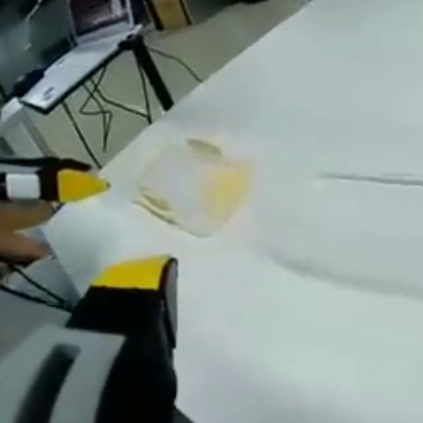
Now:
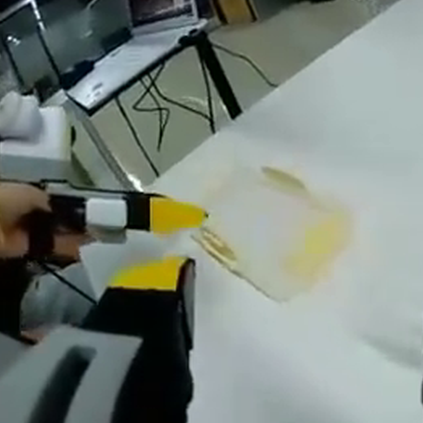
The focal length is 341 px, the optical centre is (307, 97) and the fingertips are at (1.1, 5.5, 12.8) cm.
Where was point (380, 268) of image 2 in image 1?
[280, 204]
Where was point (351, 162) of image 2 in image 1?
[260, 130]
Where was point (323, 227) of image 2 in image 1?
[233, 179]
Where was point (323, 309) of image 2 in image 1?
[237, 237]
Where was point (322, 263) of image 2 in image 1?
[234, 205]
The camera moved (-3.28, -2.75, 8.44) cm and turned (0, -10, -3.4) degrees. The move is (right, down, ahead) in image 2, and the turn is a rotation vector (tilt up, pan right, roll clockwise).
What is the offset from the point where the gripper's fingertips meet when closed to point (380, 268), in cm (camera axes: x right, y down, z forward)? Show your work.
In image 1: (280, 204)
Lens distortion: too large to triangulate
Depth ≈ 23.3 cm
Right of the camera ≈ 5.6 cm
Down from the camera ≈ 13.1 cm
From the fingertips = (right, down, depth) - fingertips = (5.6, 13.1, 23.3) - (1.1, 5.5, 12.8) = (4.5, 7.6, 10.5) cm
Between the fingers? no
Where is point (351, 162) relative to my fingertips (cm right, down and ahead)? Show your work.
In image 1: (260, 130)
Lens distortion: small
Corrected for the turn = (260, 130) rotated by (0, 10, 3.4) degrees = (318, 129)
Parallax in x = 318 - 351 = -33 px
Pixels from centre = 318 - 307 = 11 px
Depth = (focal length × move right - pixels from centre × move ahead) / parallax = (341 × (-3.28) - 11 × 8.44) / (-33) = (-1118.48 - 92.84) / (-33) = -1211.32 / (-33) = 36.7 cm
Right of the camera = (x - centre x) × depth / focal length = (351 - 307) × 36.7 / 341 = 4.7 cm
Down from the camera = (y - centre y) × depth / focal length = (162 - 97) × 36.7 / 341 = 7.0 cm
From the fingertips = (right, down, depth) - fingertips = (4.7, 7.0, 36.7) - (1.1, 5.5, 12.8) = (3.6, 1.5, 23.9) cm
Between the fingers? no
